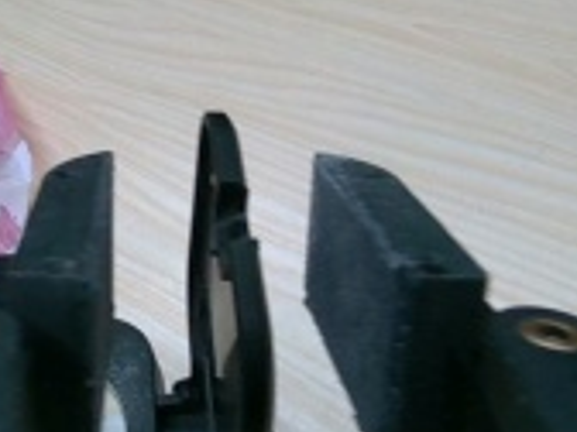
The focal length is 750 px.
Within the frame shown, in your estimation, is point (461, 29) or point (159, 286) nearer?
point (159, 286)

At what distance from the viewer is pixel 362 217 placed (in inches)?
3.48

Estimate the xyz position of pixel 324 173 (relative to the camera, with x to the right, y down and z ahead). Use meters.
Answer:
(0.004, -0.006, 0.103)

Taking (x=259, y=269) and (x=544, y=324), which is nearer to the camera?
(x=544, y=324)

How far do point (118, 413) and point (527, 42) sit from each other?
0.29 m

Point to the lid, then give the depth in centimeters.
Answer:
(231, 272), 10.1 centimeters

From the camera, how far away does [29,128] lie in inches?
15.47

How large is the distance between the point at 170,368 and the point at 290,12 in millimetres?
234

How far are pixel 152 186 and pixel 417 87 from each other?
0.460 feet

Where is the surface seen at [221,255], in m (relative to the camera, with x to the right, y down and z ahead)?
(-0.010, 0.006, 0.113)

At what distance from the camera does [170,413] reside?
0.631 ft

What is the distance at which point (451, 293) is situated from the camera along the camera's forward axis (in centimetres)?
7.7

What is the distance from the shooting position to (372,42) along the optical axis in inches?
16.17

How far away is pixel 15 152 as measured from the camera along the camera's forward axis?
1.205 feet

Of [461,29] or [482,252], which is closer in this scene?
[482,252]

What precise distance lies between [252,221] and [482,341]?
0.865 ft

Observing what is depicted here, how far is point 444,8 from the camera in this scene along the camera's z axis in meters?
0.42

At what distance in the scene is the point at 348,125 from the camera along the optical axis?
0.37m
